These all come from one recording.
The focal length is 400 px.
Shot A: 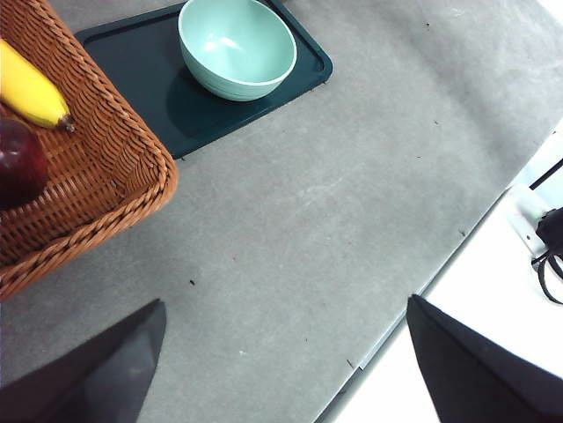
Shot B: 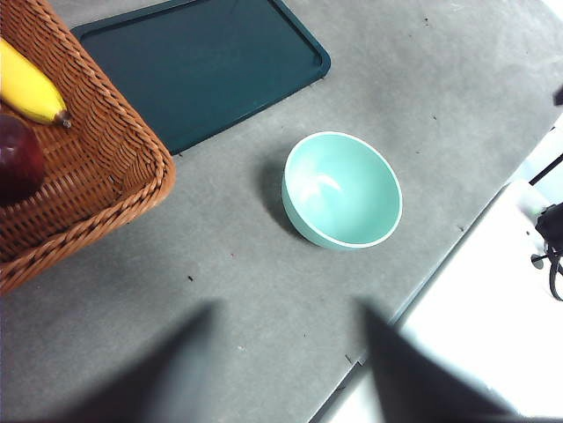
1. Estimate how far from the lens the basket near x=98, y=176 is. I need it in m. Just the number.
0.342
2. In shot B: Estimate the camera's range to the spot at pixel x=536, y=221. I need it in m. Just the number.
0.523
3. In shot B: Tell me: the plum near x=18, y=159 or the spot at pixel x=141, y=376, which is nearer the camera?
spot at pixel x=141, y=376
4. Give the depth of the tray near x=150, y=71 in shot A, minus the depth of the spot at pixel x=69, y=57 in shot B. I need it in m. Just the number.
0.092
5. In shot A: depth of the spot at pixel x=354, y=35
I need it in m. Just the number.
0.563
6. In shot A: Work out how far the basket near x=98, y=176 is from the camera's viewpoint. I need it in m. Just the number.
0.344
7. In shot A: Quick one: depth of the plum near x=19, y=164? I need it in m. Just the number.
0.273
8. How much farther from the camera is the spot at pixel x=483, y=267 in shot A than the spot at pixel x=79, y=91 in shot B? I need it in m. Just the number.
0.135
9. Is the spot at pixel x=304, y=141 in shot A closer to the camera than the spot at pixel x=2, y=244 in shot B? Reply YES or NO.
NO
